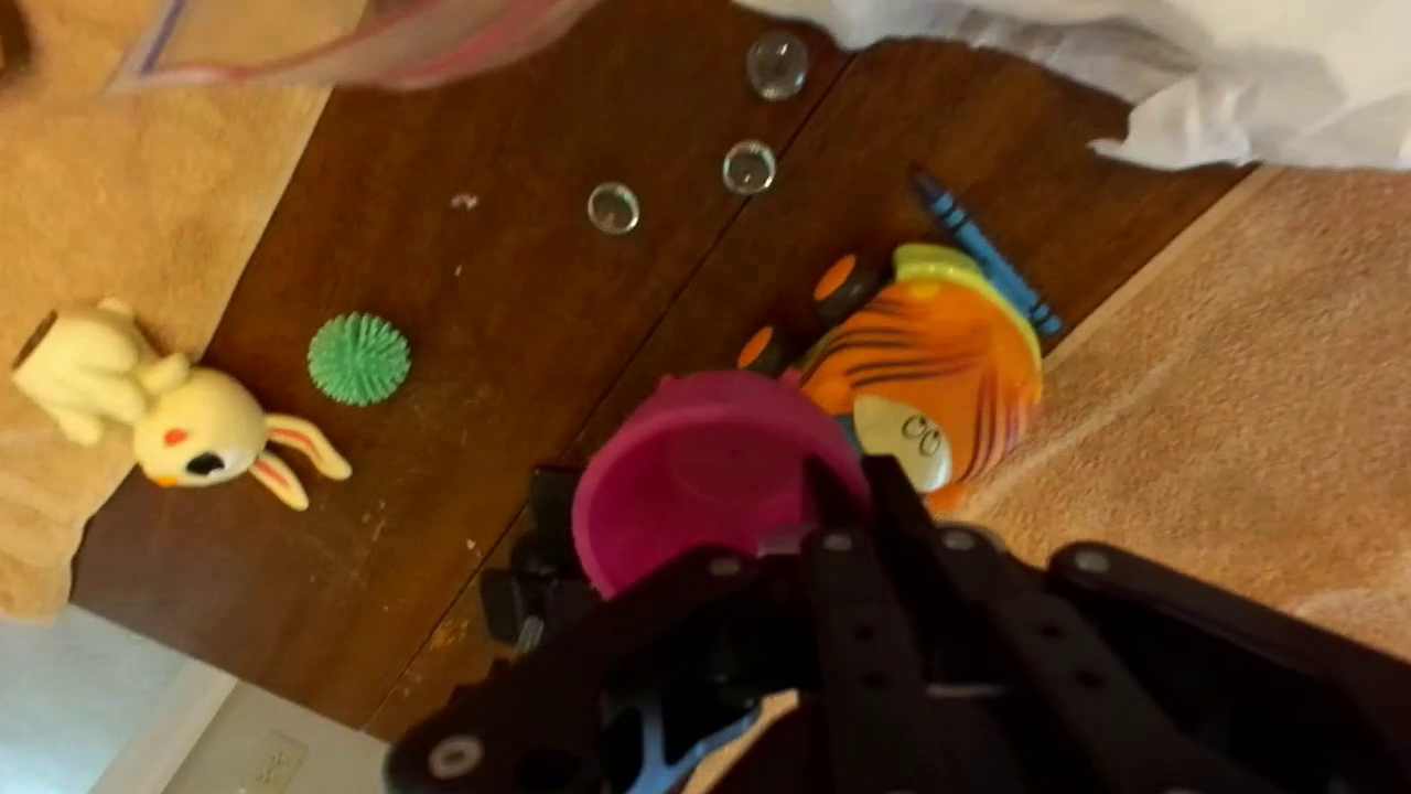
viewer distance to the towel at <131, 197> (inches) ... 12.9
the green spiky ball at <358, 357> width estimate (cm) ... 3.9
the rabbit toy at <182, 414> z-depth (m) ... 0.352
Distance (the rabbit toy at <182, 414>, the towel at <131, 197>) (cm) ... 9.1
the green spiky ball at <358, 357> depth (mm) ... 339
